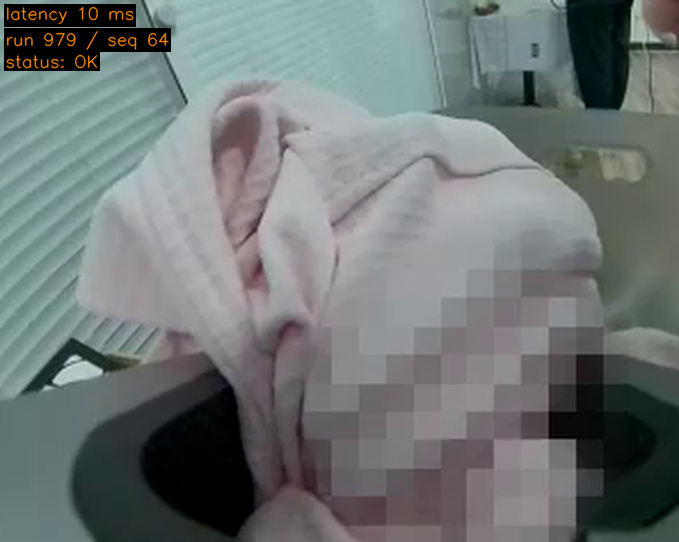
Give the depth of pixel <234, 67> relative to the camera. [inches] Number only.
19.1
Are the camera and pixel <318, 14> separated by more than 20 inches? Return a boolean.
true
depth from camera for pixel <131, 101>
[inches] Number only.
15.3
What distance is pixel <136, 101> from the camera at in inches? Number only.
15.6
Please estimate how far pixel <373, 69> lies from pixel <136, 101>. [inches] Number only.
24.9
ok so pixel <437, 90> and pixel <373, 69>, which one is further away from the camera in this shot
pixel <437, 90>
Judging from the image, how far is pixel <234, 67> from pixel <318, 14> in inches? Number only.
10.7
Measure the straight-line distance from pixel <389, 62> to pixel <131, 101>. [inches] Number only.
29.2
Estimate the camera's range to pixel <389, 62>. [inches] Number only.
34.0
